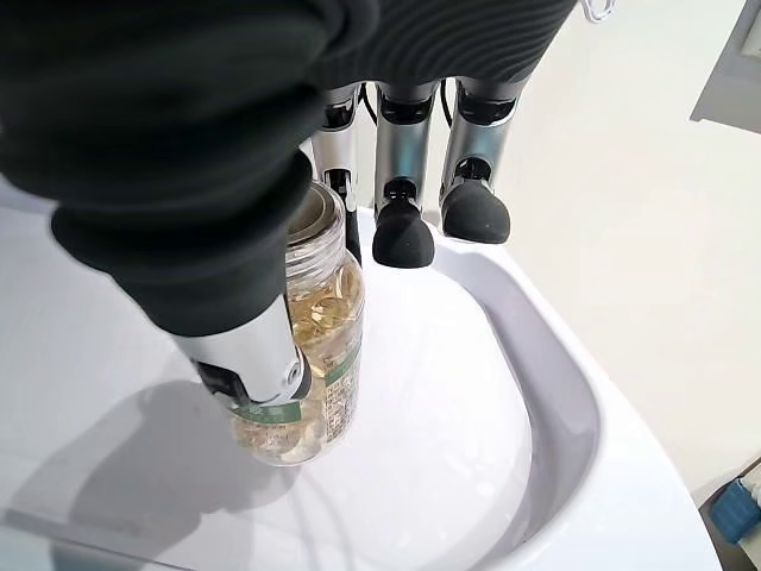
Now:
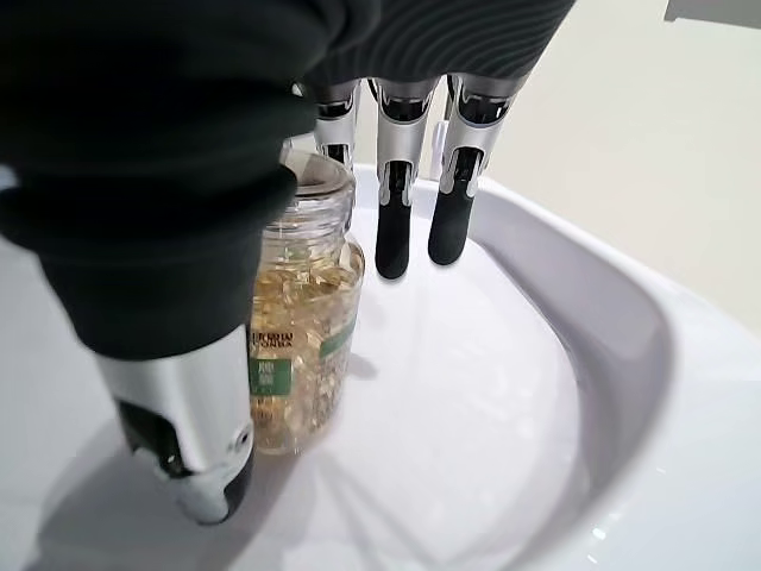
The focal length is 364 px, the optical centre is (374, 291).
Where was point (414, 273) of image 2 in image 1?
[420, 325]
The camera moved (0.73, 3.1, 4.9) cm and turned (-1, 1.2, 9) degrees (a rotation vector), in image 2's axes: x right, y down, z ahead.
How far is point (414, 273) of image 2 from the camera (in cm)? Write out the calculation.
In image 1: (420, 325)
Lens distortion: small
Without the rotation = (420, 325) rotated by (1, -1.2, -9) degrees = (416, 312)
Shift in y = 312 - 273 = 39 px
Pixels from centre = 312 - 291 = 21 px
Depth = (focal length · move down - pixels from centre · move ahead) / shift = (364 · 3.1 - 21 · 4.9) / 39 = (1128.4 - 102.9) / 39 = 1025.5 / 39 = 26.3 cm
